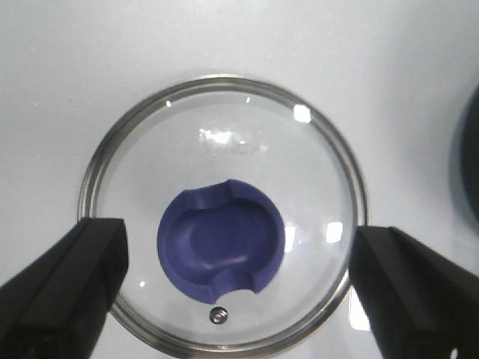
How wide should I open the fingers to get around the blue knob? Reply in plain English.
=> It measures about 0.060 m.
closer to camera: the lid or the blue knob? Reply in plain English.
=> The blue knob sits closer.
